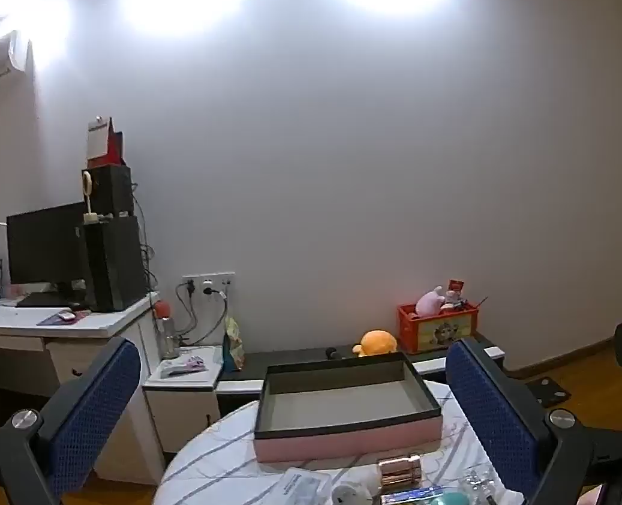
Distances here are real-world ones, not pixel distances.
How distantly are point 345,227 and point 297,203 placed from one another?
238 mm

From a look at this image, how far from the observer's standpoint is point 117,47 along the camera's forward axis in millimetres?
1473

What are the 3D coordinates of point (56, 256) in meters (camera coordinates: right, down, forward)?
(-1.174, 0.033, 1.417)

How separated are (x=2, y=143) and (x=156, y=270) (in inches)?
50.09

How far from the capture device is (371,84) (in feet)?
5.09

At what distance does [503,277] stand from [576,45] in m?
1.51

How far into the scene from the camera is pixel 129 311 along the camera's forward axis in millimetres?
1295

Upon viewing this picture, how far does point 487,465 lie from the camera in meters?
0.40

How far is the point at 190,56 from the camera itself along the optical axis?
4.920 feet

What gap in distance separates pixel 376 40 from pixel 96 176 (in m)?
1.39

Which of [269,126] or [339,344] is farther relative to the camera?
[339,344]

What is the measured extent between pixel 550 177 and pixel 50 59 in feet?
9.21

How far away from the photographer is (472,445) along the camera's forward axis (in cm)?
45.3

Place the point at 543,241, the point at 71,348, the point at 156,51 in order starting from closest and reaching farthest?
the point at 71,348 → the point at 156,51 → the point at 543,241

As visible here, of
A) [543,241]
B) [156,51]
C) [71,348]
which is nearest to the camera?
[71,348]

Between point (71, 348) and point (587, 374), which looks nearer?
point (71, 348)

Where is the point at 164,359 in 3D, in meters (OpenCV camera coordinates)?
(-0.647, 0.486, 1.514)

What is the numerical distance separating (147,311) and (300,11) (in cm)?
155.5

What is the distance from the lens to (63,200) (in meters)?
1.56

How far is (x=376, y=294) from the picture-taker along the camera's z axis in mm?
1669

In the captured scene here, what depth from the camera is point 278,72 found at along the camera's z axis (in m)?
1.53

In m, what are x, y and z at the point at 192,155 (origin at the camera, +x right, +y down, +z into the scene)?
(-0.531, -0.433, 1.558)

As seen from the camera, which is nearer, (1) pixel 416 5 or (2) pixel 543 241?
(1) pixel 416 5
